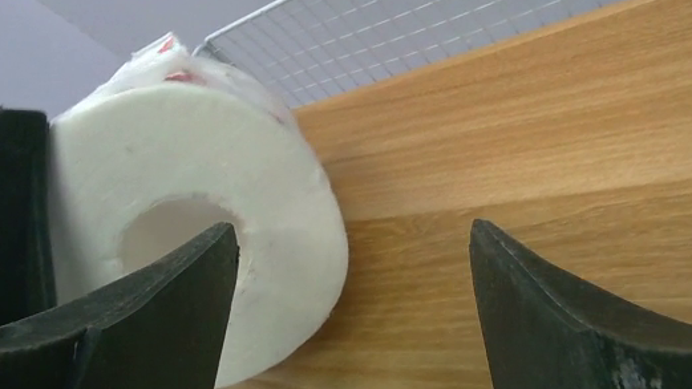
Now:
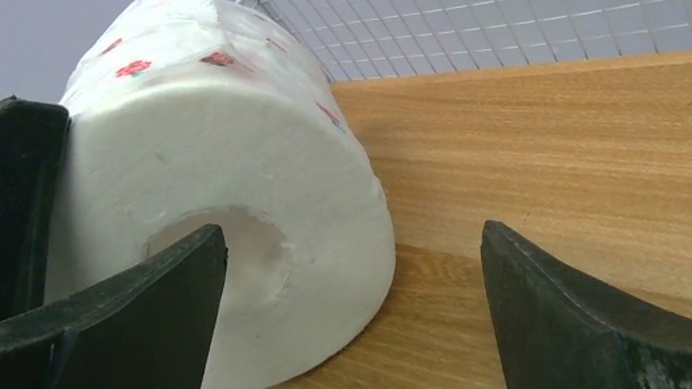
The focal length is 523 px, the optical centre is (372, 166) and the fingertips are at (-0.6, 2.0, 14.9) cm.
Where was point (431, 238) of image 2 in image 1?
[401, 207]
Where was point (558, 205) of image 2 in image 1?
[493, 154]
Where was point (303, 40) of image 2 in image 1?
[256, 78]
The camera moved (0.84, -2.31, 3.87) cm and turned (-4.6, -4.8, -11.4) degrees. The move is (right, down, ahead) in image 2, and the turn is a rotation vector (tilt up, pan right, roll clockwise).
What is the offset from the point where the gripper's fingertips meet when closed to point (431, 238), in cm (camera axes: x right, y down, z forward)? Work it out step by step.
In image 1: (401, 207)
Lens distortion: small
Corrected for the turn = (401, 207) rotated by (4.6, 4.8, 11.4) degrees = (440, 175)
Parallax in y = 175 - 238 = -63 px
Pixels from centre = 175 - 166 = 9 px
Depth = (focal length * move down - pixels from centre * move ahead) / parallax = (523 * (-2.31) - 9 * 3.87) / (-63) = (-1208.13 - 34.83) / (-63) = -1242.96 / (-63) = 19.7 cm
Right of the camera = (x - centre x) * depth / focal length = (431 - 372) * 19.7 / 523 = 2.2 cm
Down from the camera = (y - centre y) * depth / focal length = (238 - 166) * 19.7 / 523 = 2.7 cm
Offset = (right, down, depth) - fingertips = (2.2, 2.7, 19.7) - (-0.6, 2.0, 14.9) = (2.8, 0.7, 4.8) cm
Would closing now pinch that exact spot? no
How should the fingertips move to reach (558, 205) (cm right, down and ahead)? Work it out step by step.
In image 1: (493, 154)
Lens distortion: small
Corrected for the turn = (493, 154) rotated by (4.6, 4.8, 11.4) degrees = (545, 141)
Parallax in y = 141 - 205 = -64 px
Pixels from centre = 141 - 166 = -25 px
Depth = (focal length * move down - pixels from centre * move ahead) / parallax = (523 * (-2.31) - (-25) * 3.87) / (-64) = (-1208.13 - (-96.75)) / (-64) = -1111.38 / (-64) = 17.4 cm
Right of the camera = (x - centre x) * depth / focal length = (558 - 372) * 17.4 / 523 = 6.2 cm
Down from the camera = (y - centre y) * depth / focal length = (205 - 166) * 17.4 / 523 = 1.3 cm
Offset = (right, down, depth) - fingertips = (6.2, 1.3, 17.4) - (-0.6, 2.0, 14.9) = (6.8, -0.7, 2.5) cm
Would closing now pinch that exact spot? no
